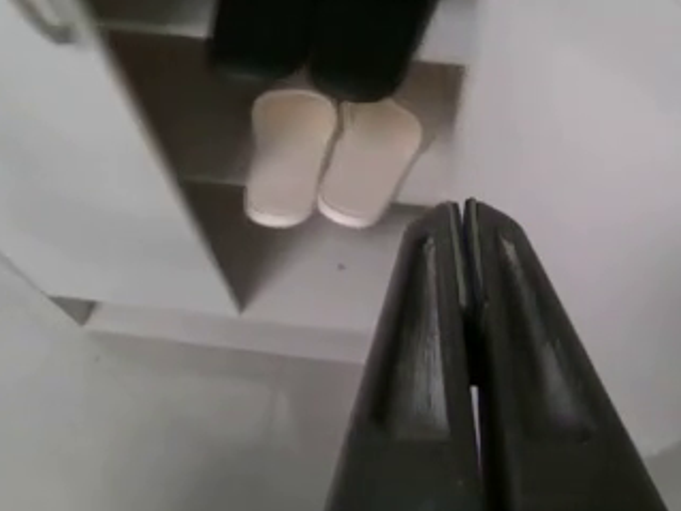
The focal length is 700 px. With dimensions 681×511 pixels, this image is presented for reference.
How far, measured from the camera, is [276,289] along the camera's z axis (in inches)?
40.24

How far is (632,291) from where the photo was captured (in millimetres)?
447

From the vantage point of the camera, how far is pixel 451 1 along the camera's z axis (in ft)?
1.976

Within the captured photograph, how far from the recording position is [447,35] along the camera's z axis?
0.588 m

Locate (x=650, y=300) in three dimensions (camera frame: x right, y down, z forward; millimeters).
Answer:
(201, 29, 436)

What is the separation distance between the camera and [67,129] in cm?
62.5

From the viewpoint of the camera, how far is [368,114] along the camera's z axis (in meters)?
0.811

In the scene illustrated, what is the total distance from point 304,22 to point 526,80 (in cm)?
21.9

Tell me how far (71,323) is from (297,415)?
40.6cm

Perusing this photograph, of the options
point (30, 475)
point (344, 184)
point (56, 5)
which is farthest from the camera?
point (30, 475)

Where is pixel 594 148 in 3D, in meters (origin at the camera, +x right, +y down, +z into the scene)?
(0.152, -0.064, 0.405)

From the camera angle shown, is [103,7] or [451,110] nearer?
[103,7]

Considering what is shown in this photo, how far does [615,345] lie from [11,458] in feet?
3.209

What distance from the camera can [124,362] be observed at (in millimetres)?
1171

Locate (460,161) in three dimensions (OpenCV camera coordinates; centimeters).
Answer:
(10.2, -8.0, 58.5)

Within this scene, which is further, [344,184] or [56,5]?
[344,184]

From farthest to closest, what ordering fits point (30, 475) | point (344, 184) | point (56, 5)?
point (30, 475), point (344, 184), point (56, 5)

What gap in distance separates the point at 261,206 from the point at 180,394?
1.603ft

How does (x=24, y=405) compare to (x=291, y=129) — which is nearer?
(x=291, y=129)

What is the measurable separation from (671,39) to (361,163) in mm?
505

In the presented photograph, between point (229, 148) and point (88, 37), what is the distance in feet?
1.060

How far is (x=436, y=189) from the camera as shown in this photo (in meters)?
0.800

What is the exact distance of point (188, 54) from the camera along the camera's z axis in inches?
34.46
